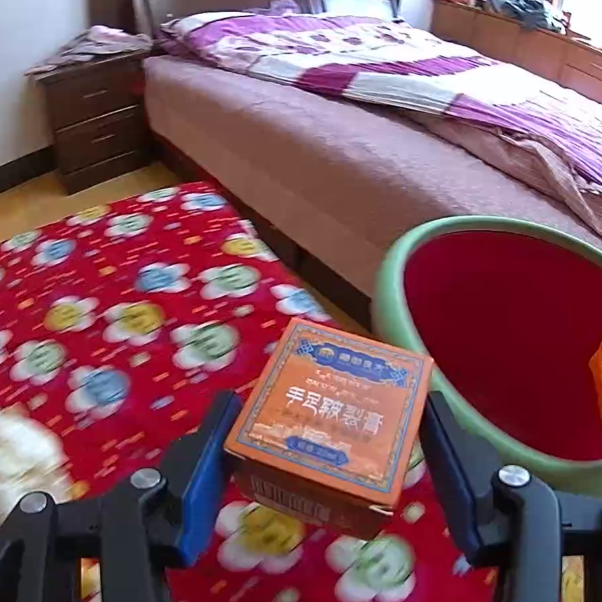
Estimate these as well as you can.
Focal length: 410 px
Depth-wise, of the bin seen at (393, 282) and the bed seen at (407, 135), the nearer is the bin.
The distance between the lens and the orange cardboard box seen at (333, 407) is 0.100 m.
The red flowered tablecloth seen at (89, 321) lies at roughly 0.239 m from the camera.
